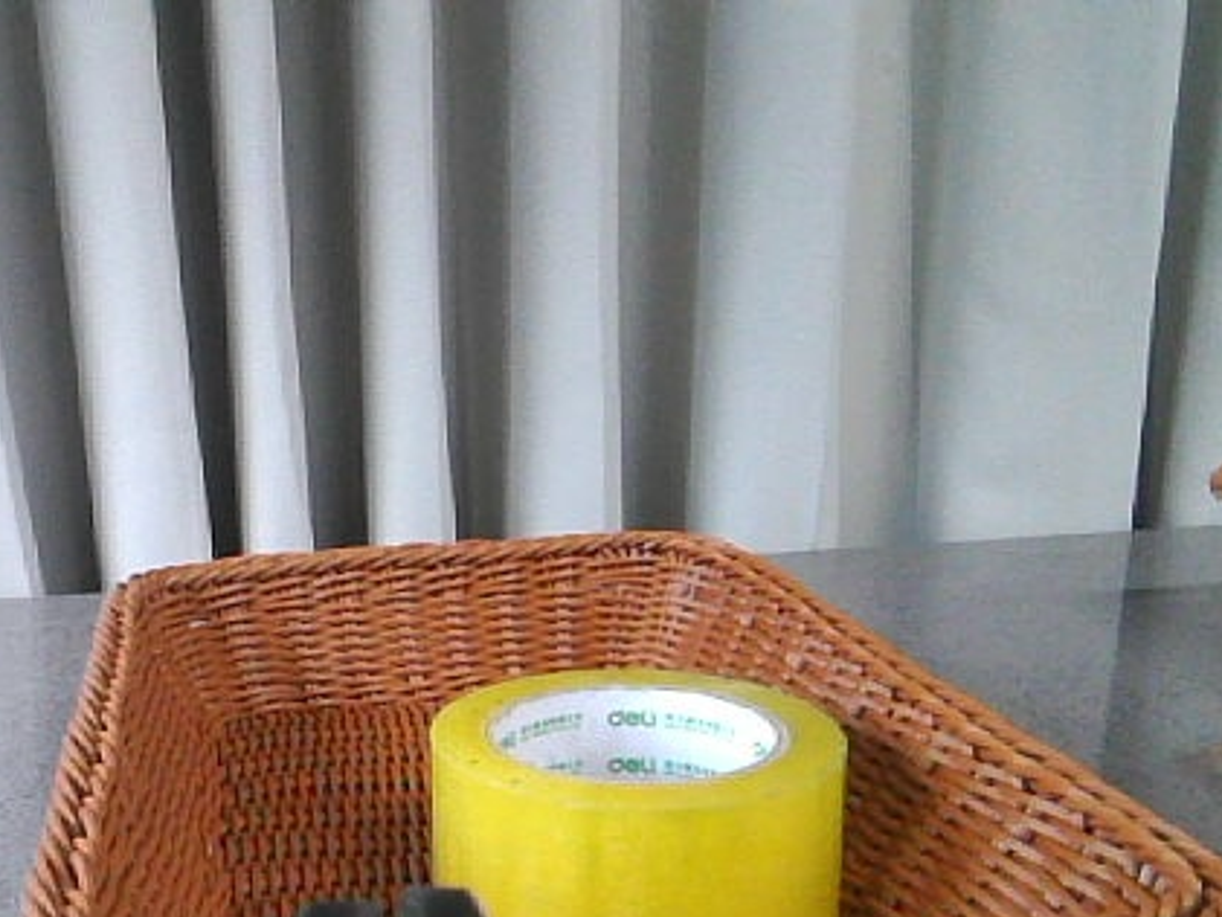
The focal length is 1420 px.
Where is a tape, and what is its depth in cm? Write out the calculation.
Pixel: (631, 813)
Endpoints: (432, 821), (839, 812)
Size in pixels = sqrt((839 - 432)**2 + (821 - 812)**2) = 407 px
Physical size ~ 10.3 cm
Depth = focal length * physical size / size in pixels = 1420 * 10.3 / 407 = 35.9 cm
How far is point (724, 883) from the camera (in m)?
0.34
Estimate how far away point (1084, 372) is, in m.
0.78
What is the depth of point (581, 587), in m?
0.56
